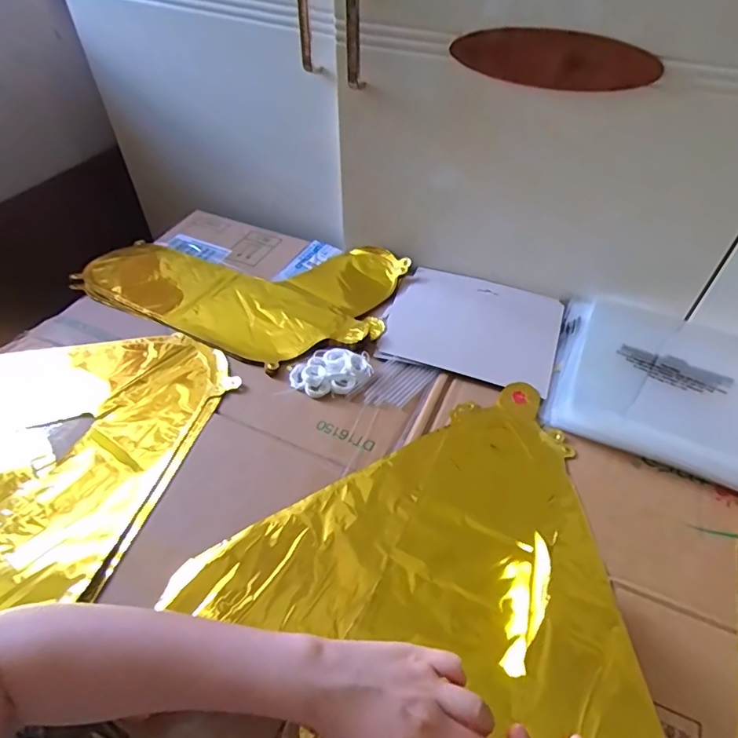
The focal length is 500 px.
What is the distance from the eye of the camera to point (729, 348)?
2.026ft

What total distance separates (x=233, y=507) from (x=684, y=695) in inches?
15.08

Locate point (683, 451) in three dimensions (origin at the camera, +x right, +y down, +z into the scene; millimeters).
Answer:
(316, 83, 504)

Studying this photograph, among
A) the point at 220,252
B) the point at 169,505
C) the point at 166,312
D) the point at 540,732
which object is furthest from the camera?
the point at 220,252

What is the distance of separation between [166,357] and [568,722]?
0.51m

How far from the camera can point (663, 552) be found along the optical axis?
1.432 ft

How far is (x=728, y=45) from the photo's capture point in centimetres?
83.6

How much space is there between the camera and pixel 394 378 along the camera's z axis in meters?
0.56

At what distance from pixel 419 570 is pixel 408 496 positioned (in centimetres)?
6.7

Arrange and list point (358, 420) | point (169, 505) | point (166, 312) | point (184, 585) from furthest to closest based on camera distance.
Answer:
point (166, 312) > point (358, 420) > point (169, 505) > point (184, 585)

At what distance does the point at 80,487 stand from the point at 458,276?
0.51 meters

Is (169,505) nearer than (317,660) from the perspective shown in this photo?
No

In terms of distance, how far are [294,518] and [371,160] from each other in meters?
0.45

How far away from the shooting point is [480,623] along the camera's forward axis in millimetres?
398

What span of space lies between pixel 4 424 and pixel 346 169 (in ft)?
1.64

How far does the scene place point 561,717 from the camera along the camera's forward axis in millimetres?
358

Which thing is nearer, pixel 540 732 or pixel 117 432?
pixel 540 732

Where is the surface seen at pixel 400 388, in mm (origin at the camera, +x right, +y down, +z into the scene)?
(35, 21, 557)

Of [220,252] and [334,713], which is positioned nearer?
[334,713]

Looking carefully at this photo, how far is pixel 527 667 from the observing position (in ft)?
1.24

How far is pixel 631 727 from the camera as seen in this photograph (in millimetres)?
354

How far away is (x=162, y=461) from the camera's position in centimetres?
48.6

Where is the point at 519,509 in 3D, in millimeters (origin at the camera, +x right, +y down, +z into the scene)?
(138, 130, 462)
